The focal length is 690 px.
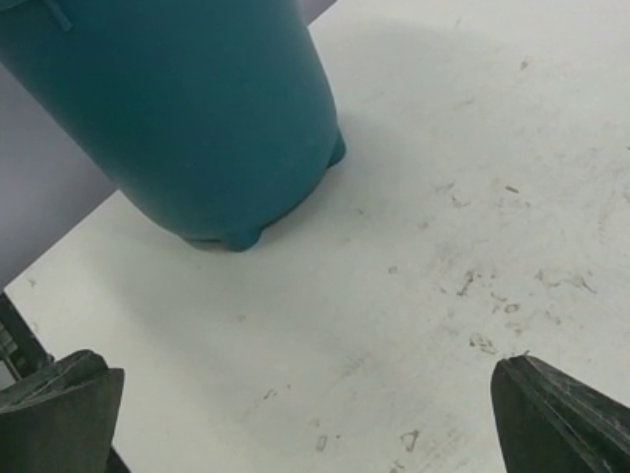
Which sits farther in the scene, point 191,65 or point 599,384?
point 191,65

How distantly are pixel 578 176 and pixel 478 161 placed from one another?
84 millimetres

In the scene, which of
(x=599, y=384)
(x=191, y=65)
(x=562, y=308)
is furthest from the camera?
(x=191, y=65)

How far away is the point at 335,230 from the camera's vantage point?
574mm

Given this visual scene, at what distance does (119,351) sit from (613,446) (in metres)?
0.54

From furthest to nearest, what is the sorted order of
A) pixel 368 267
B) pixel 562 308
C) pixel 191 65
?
pixel 368 267
pixel 191 65
pixel 562 308

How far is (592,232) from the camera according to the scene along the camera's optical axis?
47.0cm

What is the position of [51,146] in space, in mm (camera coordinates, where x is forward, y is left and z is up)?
(737, 279, 94)

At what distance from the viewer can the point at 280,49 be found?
0.51m

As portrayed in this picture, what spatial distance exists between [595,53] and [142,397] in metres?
0.47

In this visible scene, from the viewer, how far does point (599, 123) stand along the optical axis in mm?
536

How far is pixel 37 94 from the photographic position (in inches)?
19.56

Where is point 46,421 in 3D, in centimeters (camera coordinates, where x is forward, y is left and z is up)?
(11.0, 4.3, -3.0)

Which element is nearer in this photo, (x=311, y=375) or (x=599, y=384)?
(x=599, y=384)

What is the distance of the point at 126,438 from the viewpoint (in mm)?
511

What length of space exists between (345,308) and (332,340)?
1.09 inches

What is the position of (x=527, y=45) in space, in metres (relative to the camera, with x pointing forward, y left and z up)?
(0.638, -0.194, 0.174)

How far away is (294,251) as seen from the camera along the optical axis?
57.8 centimetres

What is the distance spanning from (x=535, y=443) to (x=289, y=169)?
455 millimetres

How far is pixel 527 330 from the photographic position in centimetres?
43.7

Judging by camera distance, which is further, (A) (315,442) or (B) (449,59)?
(B) (449,59)

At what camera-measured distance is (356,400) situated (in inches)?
17.84

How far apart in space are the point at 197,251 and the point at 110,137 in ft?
0.51
